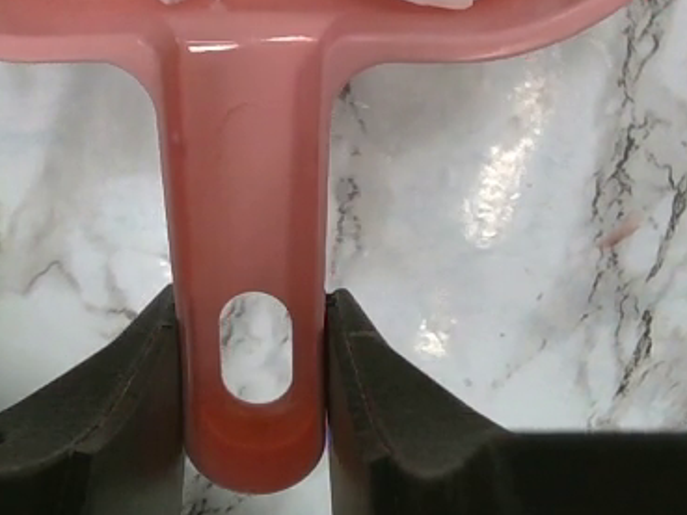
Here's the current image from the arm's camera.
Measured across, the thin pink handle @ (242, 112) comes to 2.5 centimeters.
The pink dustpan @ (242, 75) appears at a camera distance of 11.1 centimeters.
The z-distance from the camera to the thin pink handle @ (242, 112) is 11.3 centimeters.
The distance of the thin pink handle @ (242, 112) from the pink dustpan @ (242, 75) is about 0.6 centimeters.
